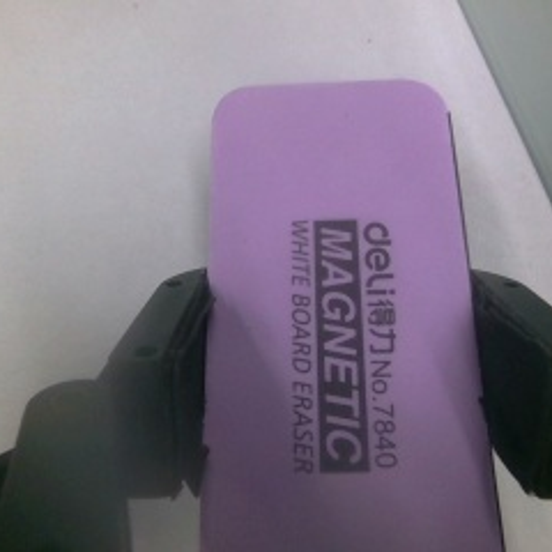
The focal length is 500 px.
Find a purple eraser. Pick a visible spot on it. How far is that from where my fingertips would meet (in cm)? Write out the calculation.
Where the fingertips would meet: pixel (330, 314), depth ~ 11.2 cm
Purple eraser: pixel (348, 440), depth ~ 7.8 cm
Forward = object depth - fingertip depth = 7.8 - 11.2 = -3.4 cm
Right of the fingertips ~ 0.0 cm
Down from the fingertips ~ 1.7 cm
Total distance = sqrt(forward**2 + right**2 + down**2) = sqrt((-3.4)**2 + 0.0**2 + 1.7**2) = 3.8 cm
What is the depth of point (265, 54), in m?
0.144
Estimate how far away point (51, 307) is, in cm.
12.2
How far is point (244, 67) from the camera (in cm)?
14.2
